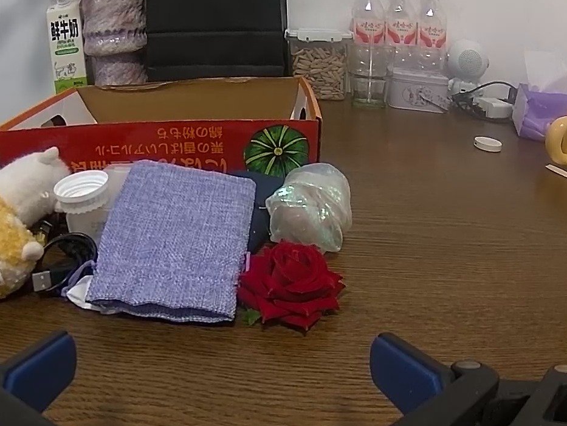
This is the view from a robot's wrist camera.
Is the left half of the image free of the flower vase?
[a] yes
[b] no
[b]
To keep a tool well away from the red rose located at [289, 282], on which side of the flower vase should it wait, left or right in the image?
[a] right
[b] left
[b]
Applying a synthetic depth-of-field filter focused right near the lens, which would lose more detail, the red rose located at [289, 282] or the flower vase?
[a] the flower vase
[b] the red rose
[a]
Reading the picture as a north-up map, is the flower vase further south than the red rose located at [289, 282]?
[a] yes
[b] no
[b]
